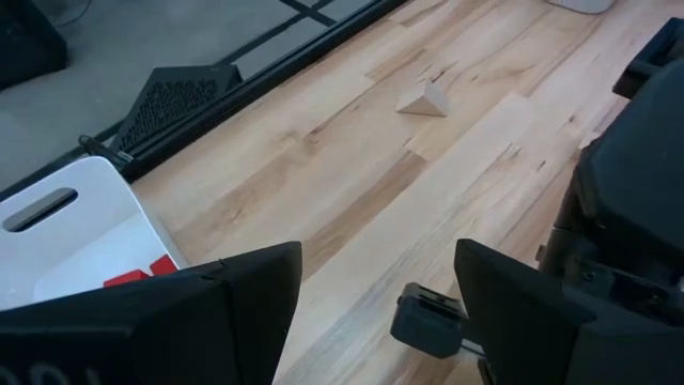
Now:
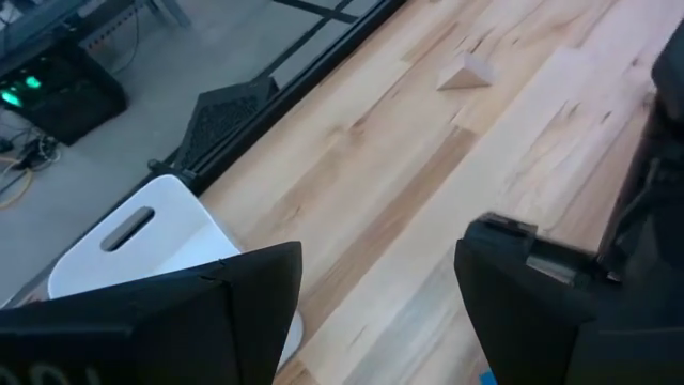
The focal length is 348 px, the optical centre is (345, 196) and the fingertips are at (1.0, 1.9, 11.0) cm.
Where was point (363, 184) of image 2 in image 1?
[310, 195]
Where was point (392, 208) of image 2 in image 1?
[336, 223]
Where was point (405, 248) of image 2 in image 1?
[343, 265]
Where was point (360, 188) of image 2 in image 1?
[307, 199]
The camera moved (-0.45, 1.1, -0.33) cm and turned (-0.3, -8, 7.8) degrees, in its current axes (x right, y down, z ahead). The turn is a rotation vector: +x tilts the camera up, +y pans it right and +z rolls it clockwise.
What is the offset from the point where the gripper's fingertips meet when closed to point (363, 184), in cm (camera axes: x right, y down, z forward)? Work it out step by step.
Same point in image 1: (310, 195)
Lens distortion: small
With the camera's turn undone = (310, 195) rotated by (0.3, 8, -7.8) degrees = (359, 195)
Parallax in y = 195 - 184 = 11 px
Pixels from centre = 195 - 196 = -1 px
Depth = (focal length * move down - pixels from centre * move ahead) / parallax = (348 * 1.1 - (-1) * (-0.33)) / 11 = (382.8 - 0.33) / 11 = 382.47 / 11 = 34.8 cm
Right of the camera = (x - centre x) * depth / focal length = (363 - 345) * 34.8 / 348 = 1.8 cm
Down from the camera = (y - centre y) * depth / focal length = (184 - 196) * 34.8 / 348 = -1.2 cm
Offset = (right, down, depth) - fingertips = (1.8, -1.2, 34.8) - (1.0, 1.9, 11.0) = (0.8, -3.1, 23.8) cm
Between the fingers? no
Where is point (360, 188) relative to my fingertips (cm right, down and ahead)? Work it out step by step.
Same point in image 1: (307, 199)
Lens distortion: small
With the camera's turn undone = (307, 199) rotated by (0.3, 8, -7.8) degrees = (356, 199)
Parallax in y = 199 - 188 = 11 px
Pixels from centre = 199 - 196 = 3 px
Depth = (focal length * move down - pixels from centre * move ahead) / parallax = (348 * 1.1 - 3 * (-0.33)) / 11 = (382.8 - (-0.99)) / 11 = 383.79 / 11 = 34.9 cm
Right of the camera = (x - centre x) * depth / focal length = (360 - 345) * 34.9 / 348 = 1.5 cm
Down from the camera = (y - centre y) * depth / focal length = (188 - 196) * 34.9 / 348 = -0.8 cm
Offset = (right, down, depth) - fingertips = (1.5, -0.8, 34.9) - (1.0, 1.9, 11.0) = (0.5, -2.7, 23.9) cm
Between the fingers? no
